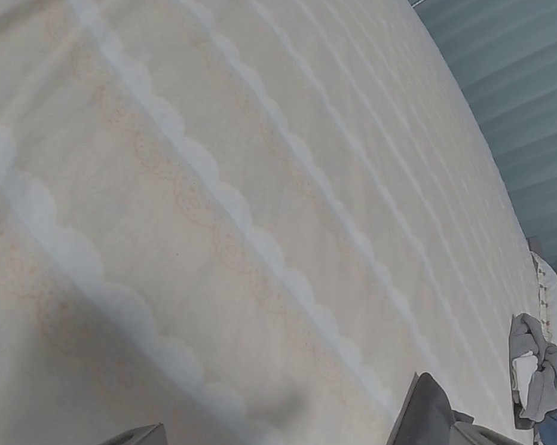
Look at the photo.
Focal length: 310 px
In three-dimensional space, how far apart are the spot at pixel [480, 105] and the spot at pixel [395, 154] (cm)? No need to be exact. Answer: 127 centimeters
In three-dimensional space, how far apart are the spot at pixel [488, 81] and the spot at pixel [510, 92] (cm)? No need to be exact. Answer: 11 centimeters
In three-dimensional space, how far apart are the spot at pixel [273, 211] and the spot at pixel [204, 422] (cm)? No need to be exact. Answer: 12 centimeters
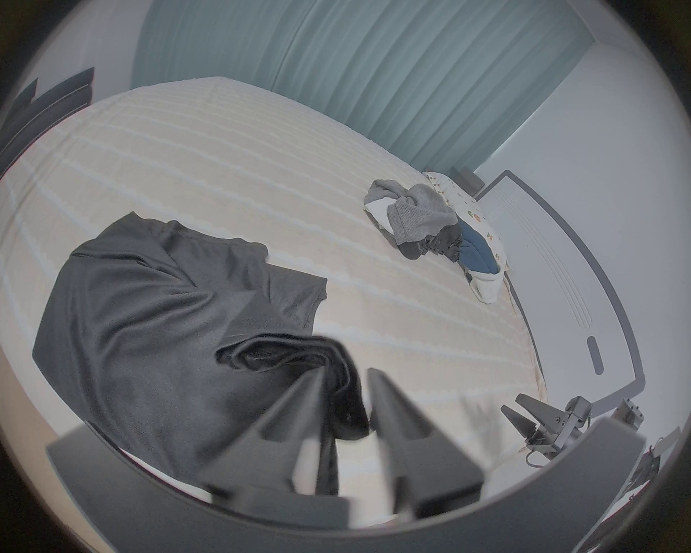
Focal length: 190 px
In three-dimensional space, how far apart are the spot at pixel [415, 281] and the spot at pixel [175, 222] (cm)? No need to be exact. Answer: 39 centimeters
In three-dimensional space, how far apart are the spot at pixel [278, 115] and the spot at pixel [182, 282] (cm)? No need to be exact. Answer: 73 centimeters
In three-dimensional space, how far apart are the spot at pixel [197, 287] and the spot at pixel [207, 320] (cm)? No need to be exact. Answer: 4 centimeters
